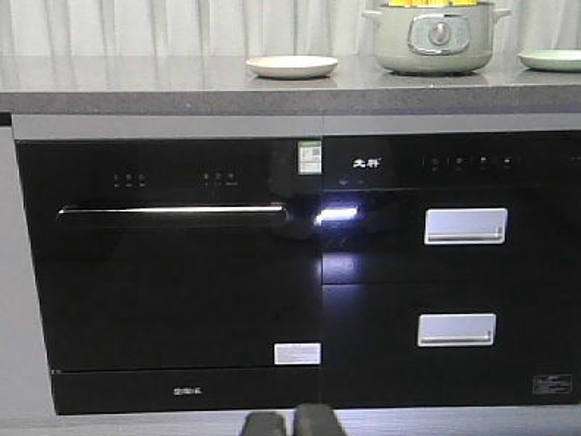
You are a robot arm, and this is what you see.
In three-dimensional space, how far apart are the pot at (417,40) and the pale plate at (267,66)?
30 centimetres
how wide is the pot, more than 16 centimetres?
no
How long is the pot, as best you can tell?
24 centimetres
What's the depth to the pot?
143 centimetres
